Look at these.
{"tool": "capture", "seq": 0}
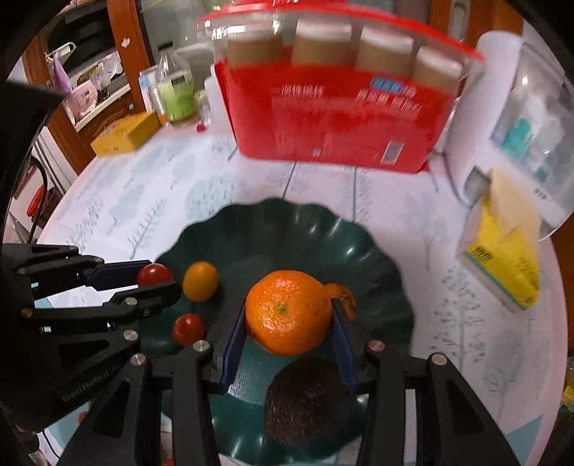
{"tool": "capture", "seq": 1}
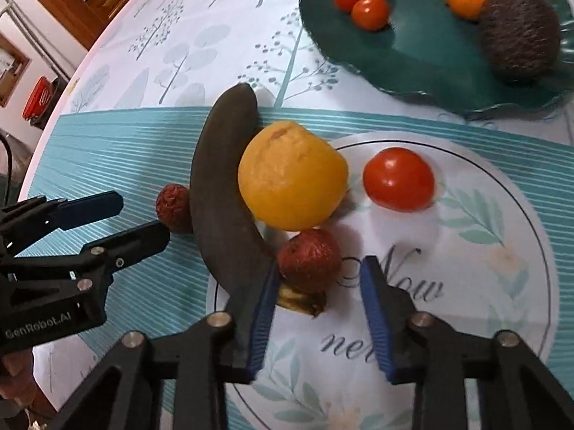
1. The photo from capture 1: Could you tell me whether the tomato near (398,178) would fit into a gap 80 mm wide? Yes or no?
Yes.
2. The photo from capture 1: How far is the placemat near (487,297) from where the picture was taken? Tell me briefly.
Somewhere near 126 mm.
